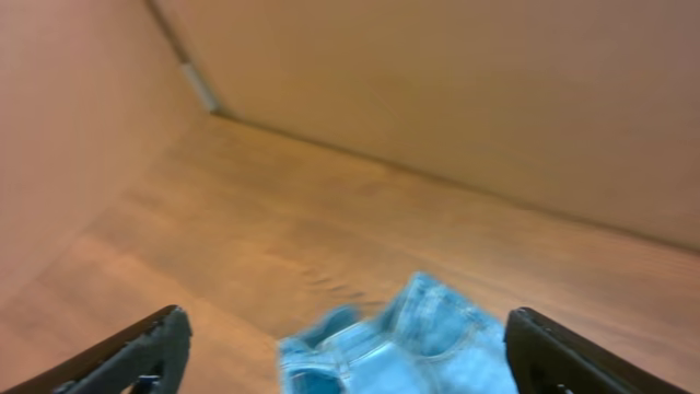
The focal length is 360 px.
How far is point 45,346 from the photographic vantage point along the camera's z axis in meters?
0.581

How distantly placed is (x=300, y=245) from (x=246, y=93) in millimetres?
357

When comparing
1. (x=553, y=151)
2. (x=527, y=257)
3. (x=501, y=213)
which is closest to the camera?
(x=553, y=151)

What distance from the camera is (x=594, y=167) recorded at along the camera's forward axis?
1.565ft

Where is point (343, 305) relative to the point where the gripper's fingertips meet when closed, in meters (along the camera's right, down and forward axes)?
(-0.004, 0.134, 0.450)

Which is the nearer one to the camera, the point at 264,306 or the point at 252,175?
the point at 264,306

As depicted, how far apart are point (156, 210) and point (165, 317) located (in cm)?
73.0

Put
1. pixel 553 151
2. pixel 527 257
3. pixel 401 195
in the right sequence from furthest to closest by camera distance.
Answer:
pixel 401 195, pixel 527 257, pixel 553 151

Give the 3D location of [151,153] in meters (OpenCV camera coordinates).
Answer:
(-0.440, -0.094, 0.795)

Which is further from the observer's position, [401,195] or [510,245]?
[401,195]

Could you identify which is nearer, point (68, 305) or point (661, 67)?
point (661, 67)

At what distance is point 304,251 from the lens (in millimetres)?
614

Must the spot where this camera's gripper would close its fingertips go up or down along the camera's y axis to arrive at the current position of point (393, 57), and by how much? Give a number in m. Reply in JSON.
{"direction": "up", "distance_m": 0.224}

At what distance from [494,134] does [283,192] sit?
39.6 cm

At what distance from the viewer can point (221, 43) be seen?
0.652m

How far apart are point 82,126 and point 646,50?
0.839 metres

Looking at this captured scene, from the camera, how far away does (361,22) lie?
464mm

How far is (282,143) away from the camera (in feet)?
2.577

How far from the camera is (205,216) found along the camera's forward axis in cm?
69.5

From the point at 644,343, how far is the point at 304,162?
24.02 inches

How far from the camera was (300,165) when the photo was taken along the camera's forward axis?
2.419 ft

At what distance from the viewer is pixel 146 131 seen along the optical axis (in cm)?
77.0

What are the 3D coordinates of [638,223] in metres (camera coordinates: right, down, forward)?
(0.433, 0.042, 0.521)

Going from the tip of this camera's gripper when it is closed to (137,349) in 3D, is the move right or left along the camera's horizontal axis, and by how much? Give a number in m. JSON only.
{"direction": "left", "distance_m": 0.043}

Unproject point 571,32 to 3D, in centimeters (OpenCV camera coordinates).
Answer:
(22.5, -16.3, 35.2)

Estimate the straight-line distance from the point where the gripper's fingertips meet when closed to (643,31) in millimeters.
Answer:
400

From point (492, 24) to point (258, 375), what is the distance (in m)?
0.539
